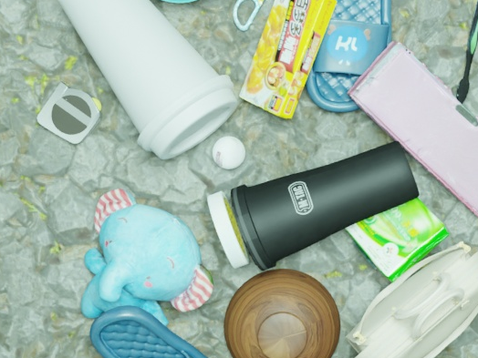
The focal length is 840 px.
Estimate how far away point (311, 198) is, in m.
0.942
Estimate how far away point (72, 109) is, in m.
1.018
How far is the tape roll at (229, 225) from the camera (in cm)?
100.5
